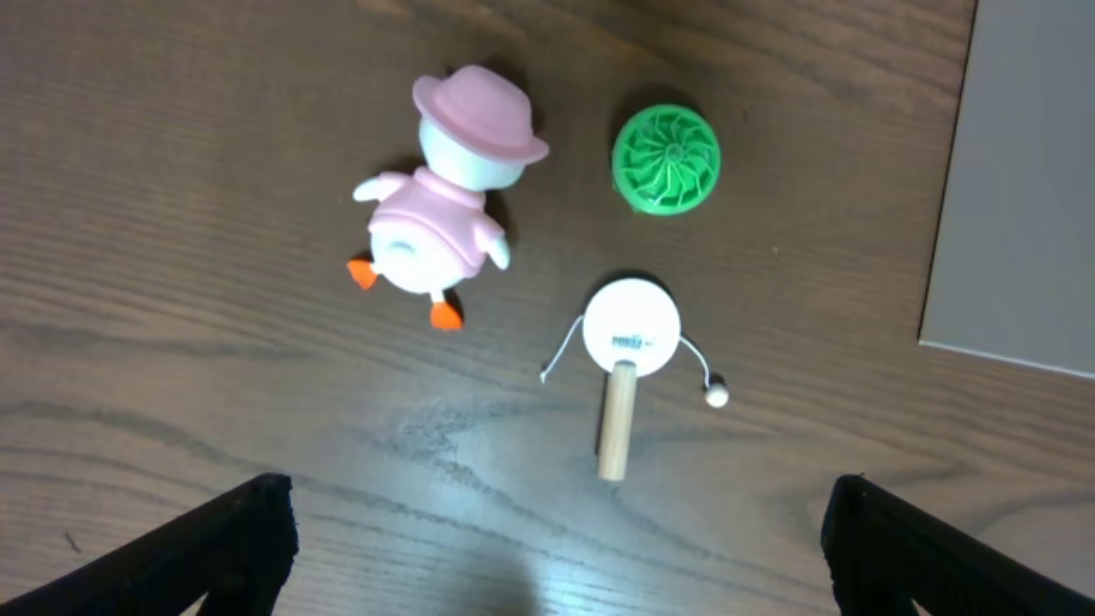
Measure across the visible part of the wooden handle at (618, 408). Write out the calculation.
Physical size ≈ 6.0 cm
Edge pixels: (609, 480), (624, 361)
Size in the image = √((624 - 609)² + (480 - 361)²) = 120 px
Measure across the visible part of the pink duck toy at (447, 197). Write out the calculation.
Physical size ≈ 10.2 cm
Edge pixels: (398, 286), (511, 85)
Size in the image = √((511 - 398)² + (286 - 85)²) = 231 px
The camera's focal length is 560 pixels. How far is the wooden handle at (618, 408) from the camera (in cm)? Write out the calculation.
Distance = focal length × physical size / size in the image = 560 × 6.0 / 120 = 28.0 cm
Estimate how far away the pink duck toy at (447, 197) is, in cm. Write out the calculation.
Distance = focal length × physical size / size in the image = 560 × 10.2 / 231 = 24.7 cm
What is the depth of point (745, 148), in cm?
28.9
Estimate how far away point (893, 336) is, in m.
0.298
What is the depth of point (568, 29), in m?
0.282
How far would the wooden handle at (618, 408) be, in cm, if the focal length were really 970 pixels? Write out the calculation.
Distance = focal length × physical size / size in the image = 970 × 6.0 / 120 = 48.5 cm
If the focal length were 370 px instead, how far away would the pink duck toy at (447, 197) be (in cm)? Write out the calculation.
Distance = focal length × physical size / size in the image = 370 × 10.2 / 231 = 16.3 cm
